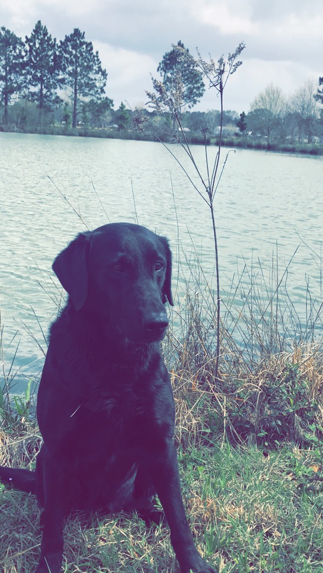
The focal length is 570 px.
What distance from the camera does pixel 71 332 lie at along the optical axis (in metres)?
2.36

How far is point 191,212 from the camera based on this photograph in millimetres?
14284

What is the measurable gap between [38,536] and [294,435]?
5.65 ft

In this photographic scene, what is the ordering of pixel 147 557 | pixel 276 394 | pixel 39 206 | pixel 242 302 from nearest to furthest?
pixel 147 557
pixel 276 394
pixel 242 302
pixel 39 206

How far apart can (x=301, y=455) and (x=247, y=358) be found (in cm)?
112

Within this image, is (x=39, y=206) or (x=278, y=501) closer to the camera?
(x=278, y=501)

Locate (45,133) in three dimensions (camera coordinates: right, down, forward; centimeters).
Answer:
(-1282, -1682, 6376)

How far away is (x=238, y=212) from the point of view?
50.6 feet

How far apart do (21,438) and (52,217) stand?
9381 mm

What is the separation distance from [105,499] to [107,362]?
66 cm

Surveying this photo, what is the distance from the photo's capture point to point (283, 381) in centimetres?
373

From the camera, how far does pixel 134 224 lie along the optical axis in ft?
8.45

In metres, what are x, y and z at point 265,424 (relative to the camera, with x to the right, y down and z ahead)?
(0.66, 0.88, 3.55)

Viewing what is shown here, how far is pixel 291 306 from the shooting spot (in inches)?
202

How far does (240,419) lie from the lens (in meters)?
3.59

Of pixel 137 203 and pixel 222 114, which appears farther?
pixel 137 203

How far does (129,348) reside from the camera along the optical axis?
2.29 metres

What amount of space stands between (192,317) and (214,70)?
1.69m

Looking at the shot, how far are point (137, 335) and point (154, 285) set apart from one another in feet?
0.97

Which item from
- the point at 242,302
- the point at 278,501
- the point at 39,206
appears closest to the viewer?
the point at 278,501

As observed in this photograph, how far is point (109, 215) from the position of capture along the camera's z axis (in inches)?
482

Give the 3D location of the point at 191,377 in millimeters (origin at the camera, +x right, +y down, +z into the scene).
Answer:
(204, 618, 3835)

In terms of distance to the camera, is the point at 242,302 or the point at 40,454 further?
the point at 242,302
